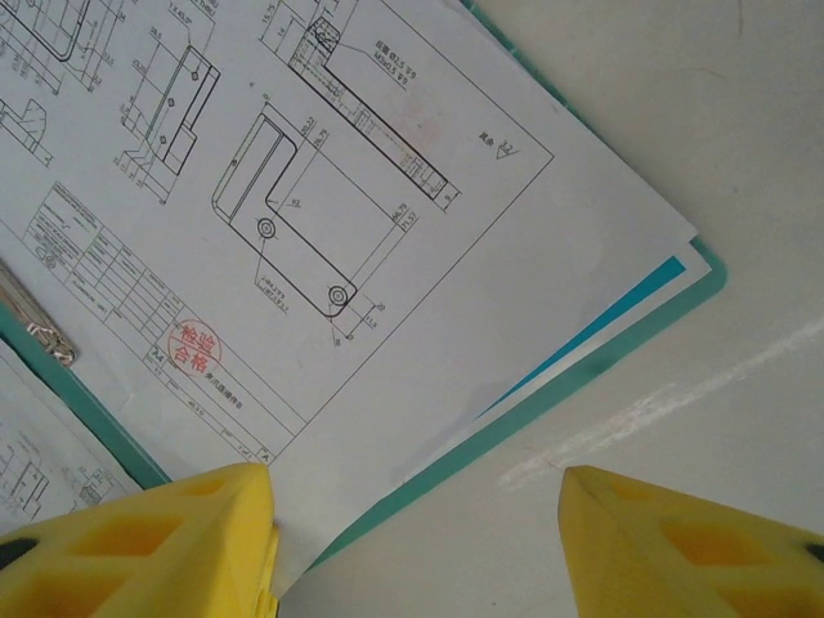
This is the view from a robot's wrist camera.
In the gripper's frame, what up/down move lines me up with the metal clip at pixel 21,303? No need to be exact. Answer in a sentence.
Move 0.04 m down.
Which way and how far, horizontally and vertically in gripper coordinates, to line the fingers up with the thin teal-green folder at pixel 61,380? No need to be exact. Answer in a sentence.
Shift 0.19 m left and 0.08 m down.
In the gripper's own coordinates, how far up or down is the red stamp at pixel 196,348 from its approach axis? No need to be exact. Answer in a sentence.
The gripper should go 0.04 m down.
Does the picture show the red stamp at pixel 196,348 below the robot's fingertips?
No.
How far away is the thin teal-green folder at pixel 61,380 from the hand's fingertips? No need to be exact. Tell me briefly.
0.25 m from the fingertips.
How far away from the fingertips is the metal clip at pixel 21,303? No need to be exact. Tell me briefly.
0.25 m away.
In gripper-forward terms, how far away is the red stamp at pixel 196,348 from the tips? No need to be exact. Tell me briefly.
Something like 0.12 m.
